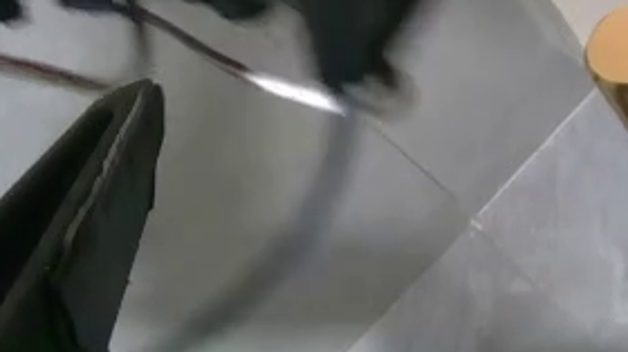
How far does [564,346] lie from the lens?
0.792 metres

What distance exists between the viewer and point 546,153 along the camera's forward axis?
30.92 inches

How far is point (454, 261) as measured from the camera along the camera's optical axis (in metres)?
0.859

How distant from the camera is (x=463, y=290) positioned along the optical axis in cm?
90.3

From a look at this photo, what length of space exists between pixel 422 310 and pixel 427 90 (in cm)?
33.0

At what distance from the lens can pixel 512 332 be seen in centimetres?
84.1

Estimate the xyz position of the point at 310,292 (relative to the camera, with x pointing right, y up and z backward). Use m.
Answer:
(-0.001, -0.128, -0.821)

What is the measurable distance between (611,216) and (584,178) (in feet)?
0.177

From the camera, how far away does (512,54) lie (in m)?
0.682

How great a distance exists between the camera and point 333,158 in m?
0.701

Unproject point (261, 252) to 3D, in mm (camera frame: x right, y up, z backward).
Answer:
(-51, -77, -761)

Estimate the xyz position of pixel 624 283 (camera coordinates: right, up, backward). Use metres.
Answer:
(0.337, -0.118, -0.770)

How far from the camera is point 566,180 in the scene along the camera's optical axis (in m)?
0.826

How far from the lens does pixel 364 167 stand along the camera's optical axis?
2.370ft

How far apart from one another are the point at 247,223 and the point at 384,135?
0.517 feet
